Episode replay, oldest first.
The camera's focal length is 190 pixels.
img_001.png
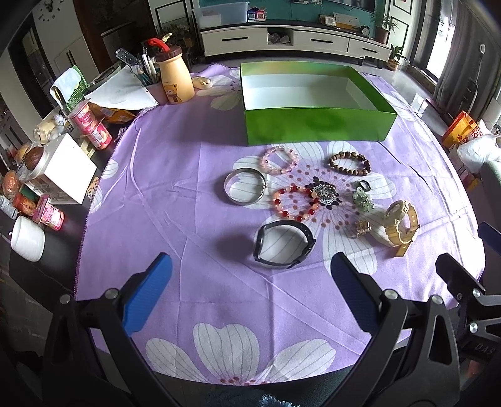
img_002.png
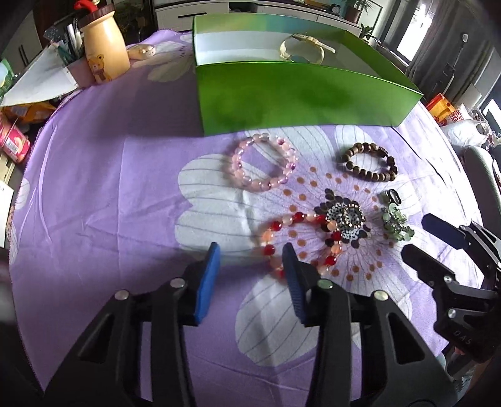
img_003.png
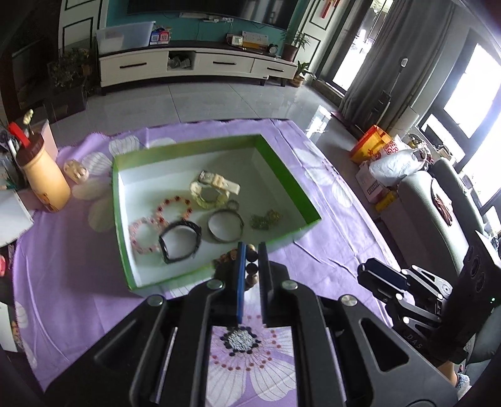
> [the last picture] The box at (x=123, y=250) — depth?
About 18.4 cm from the camera.
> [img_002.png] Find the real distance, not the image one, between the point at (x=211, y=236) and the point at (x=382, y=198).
Around 16.2 cm.
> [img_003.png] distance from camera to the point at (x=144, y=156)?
Depth: 27.1 cm.
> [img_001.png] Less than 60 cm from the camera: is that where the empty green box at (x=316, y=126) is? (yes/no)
yes
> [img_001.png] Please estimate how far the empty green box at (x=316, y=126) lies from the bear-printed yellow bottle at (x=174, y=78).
approx 32.5 cm
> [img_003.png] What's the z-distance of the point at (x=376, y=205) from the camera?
About 114.0 cm.
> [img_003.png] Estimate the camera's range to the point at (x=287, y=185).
33.1 cm, roughly.
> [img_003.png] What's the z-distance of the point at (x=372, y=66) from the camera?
Somewhere near 141.6 cm.
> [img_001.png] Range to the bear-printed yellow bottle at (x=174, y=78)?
Approximately 34.6 cm.
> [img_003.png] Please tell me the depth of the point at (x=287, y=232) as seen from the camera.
Depth: 33.2 cm.
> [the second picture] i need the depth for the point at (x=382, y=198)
About 15.8 cm.
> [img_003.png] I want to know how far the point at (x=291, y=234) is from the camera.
About 24.8 cm from the camera.
